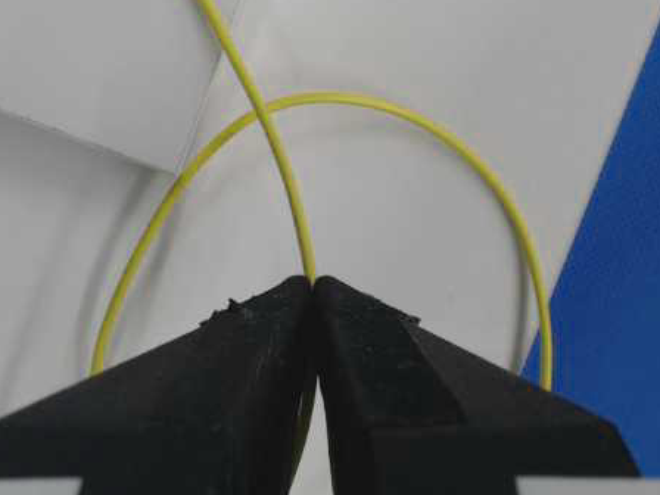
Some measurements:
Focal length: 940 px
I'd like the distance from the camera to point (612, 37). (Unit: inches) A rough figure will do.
9 inches
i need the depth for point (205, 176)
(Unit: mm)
205 millimeters
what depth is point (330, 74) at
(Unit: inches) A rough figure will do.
8 inches
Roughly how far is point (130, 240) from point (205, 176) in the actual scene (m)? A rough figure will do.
0.02 meters
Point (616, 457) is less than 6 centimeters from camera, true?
no
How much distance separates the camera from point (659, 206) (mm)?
237 millimeters
